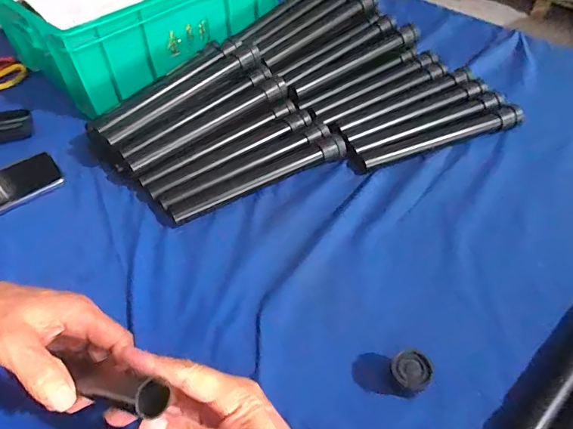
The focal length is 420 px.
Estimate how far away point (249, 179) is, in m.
0.527
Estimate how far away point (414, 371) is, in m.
0.352
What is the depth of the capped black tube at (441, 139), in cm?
57.4
